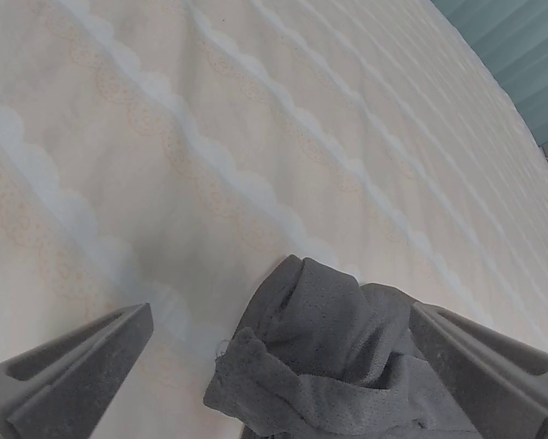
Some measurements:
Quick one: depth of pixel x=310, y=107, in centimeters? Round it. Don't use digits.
twenty centimetres

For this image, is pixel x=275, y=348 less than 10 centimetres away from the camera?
no

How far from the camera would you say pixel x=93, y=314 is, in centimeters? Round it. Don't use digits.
ten centimetres

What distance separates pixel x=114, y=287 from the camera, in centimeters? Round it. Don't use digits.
eleven centimetres

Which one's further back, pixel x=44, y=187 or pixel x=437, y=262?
pixel x=437, y=262

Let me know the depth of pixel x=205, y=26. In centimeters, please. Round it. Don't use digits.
eighteen centimetres

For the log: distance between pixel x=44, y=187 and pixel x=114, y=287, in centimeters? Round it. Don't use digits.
five centimetres

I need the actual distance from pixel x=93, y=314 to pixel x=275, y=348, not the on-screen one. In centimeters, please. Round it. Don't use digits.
eight centimetres

